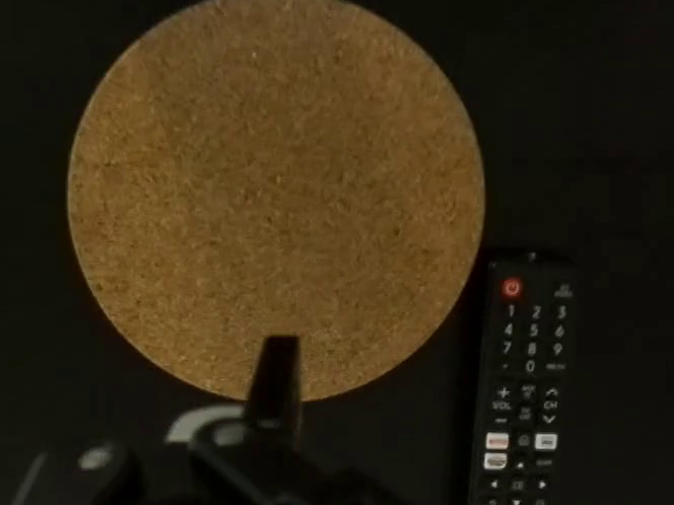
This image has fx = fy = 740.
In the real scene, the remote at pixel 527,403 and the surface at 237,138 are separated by 7.0 inches, point to point.
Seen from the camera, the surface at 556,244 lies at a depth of 13.8 inches.
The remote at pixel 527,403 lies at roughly 13.3 inches from the camera.
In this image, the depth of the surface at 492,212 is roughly 13.6 inches.
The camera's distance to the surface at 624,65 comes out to 13.4 inches.
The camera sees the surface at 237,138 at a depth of 12.8 inches.
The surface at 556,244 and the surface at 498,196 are 1.5 inches apart.
